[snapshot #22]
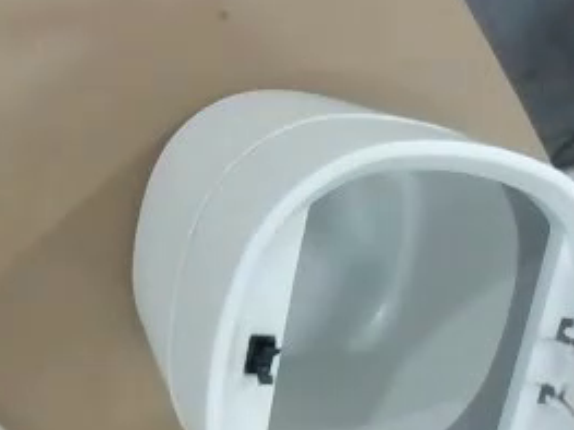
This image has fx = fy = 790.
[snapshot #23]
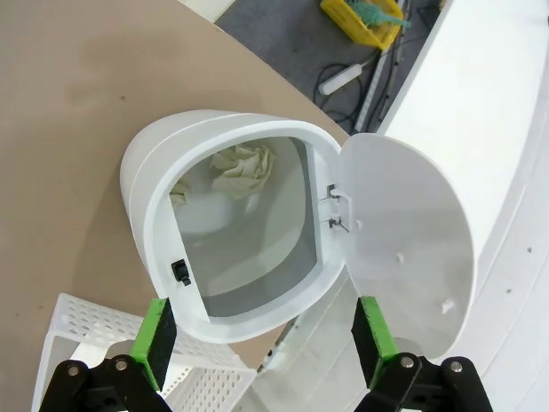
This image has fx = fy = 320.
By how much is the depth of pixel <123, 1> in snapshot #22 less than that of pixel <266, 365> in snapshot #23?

136.1 centimeters

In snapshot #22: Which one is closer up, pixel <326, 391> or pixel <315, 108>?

Pixel <315, 108>

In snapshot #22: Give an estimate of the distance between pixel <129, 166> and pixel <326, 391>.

13.1 centimeters

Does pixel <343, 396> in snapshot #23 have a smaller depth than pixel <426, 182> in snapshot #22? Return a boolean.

False

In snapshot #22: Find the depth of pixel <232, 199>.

22.1 centimeters

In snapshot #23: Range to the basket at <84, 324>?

22.1 centimeters

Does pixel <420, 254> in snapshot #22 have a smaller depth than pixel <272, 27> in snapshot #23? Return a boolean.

True

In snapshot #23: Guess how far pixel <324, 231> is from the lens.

21.4 centimeters

